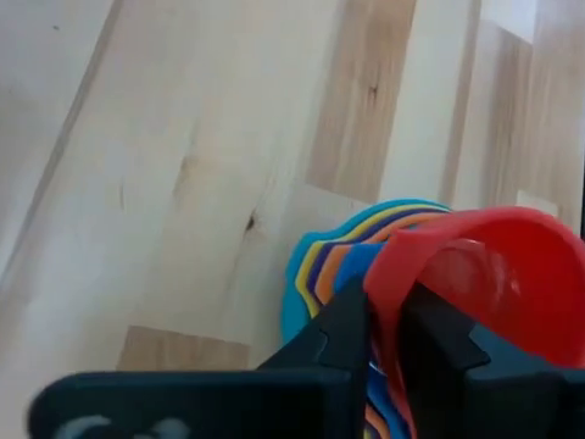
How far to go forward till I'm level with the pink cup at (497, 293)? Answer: About 1.0cm.
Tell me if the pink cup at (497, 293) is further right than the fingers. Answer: yep
